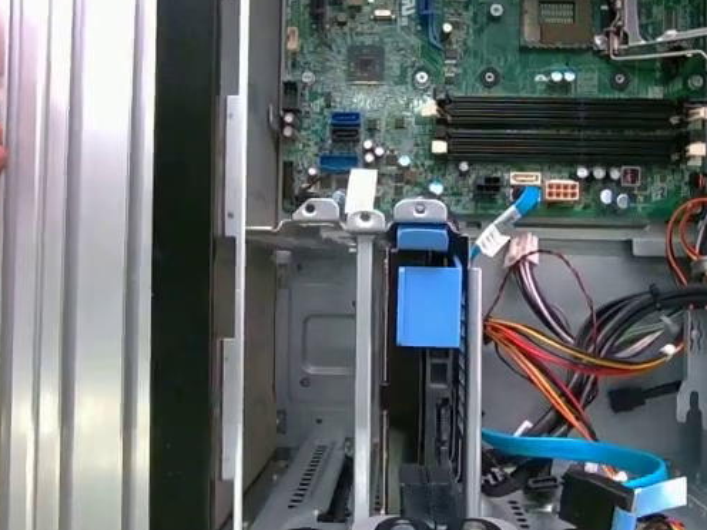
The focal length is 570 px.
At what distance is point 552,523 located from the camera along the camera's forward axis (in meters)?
0.254

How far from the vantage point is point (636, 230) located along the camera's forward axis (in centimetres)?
32.1

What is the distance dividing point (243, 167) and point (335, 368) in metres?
0.186

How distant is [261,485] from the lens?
0.273m

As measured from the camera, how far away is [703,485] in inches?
11.86

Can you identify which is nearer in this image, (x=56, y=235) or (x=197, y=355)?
(x=197, y=355)

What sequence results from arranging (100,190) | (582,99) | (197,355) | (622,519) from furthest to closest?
1. (100,190)
2. (582,99)
3. (197,355)
4. (622,519)

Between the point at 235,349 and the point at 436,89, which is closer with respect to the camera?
the point at 235,349

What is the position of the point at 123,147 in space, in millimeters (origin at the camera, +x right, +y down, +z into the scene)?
(-142, -73, 359)

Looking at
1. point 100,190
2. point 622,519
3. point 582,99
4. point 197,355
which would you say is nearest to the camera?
point 622,519

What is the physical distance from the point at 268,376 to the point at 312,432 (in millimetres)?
47

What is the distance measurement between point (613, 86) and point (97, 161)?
0.314m

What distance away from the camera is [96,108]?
361 mm

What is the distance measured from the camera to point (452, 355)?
0.187m

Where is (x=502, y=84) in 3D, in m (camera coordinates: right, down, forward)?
(0.086, -0.104, 0.321)

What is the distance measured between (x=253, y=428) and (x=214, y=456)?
0.094 meters

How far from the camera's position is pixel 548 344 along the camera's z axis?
0.260 meters

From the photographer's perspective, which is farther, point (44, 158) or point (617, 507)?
point (44, 158)

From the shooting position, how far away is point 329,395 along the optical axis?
1.112ft

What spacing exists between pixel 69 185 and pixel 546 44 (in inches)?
11.82

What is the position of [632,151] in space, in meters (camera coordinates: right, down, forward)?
(0.157, -0.064, 0.307)

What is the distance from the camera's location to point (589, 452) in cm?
21.1

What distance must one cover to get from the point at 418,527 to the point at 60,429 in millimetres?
316
